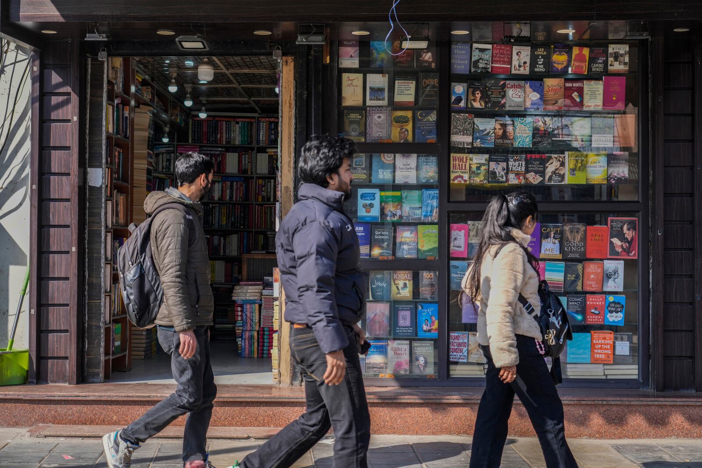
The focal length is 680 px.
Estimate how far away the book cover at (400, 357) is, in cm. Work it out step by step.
Edge pixels: (398, 340), (398, 374)
True size ≈ 28.4 cm
Apparent size = 374 − 340 = 34 px
Distance = focal length × true size ÷ apparent size = 680 × 28.4 ÷ 34 = 568.0 cm
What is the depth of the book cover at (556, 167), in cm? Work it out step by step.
Edge pixels: (555, 154), (555, 184)
True size ≈ 24.7 cm
Apparent size = 184 − 154 = 30 px
Distance = focal length × true size ÷ apparent size = 680 × 24.7 ÷ 30 = 559.9 cm
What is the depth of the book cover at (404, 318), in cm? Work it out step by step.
Edge pixels: (404, 304), (404, 337)
True size ≈ 28.0 cm
Apparent size = 337 − 304 = 33 px
Distance = focal length × true size ÷ apparent size = 680 × 28.0 ÷ 33 = 577.0 cm
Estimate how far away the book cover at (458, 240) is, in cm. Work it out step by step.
Edge pixels: (459, 223), (458, 257)
True size ≈ 28.0 cm
Apparent size = √((459 − 458)² + (257 − 223)²) = 34 px
Distance = focal length × true size ÷ apparent size = 680 × 28.0 ÷ 34 = 560.0 cm
